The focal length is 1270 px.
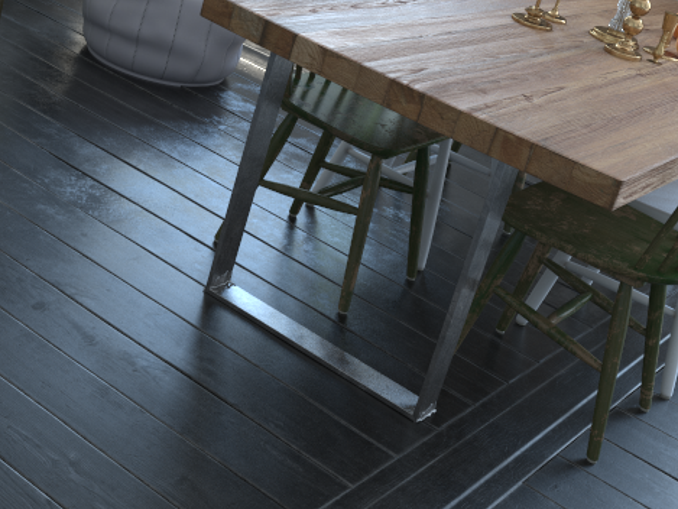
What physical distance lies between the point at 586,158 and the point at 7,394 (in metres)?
1.19

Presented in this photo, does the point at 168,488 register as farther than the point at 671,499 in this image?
No

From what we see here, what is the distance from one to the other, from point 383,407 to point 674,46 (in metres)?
1.50

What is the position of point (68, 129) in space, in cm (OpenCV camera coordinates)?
(-80, -37, 372)

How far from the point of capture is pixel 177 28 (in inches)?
165

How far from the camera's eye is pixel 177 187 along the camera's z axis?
3570 millimetres

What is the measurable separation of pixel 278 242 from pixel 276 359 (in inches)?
24.3

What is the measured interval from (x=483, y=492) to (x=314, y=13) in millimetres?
1089

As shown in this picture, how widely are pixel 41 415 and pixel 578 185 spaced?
1098mm

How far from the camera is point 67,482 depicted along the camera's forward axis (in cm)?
228

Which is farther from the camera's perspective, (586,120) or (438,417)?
(438,417)

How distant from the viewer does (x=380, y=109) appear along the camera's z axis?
3.26m

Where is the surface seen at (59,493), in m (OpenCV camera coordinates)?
(-0.49, 0.41, 2.25)

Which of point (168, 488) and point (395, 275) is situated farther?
point (395, 275)

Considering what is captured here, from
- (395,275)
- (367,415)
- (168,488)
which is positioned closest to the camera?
(168,488)

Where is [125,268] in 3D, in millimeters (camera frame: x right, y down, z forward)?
(-514, 32, 3055)

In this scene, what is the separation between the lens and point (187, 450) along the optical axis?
247 cm

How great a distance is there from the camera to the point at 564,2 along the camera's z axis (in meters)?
3.81

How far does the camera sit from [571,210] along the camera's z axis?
2.97 metres

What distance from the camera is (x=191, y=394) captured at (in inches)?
104

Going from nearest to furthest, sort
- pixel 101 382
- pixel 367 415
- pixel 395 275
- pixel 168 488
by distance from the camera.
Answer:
pixel 168 488, pixel 101 382, pixel 367 415, pixel 395 275

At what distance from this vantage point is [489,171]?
3812 mm

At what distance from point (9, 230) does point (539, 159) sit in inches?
52.7
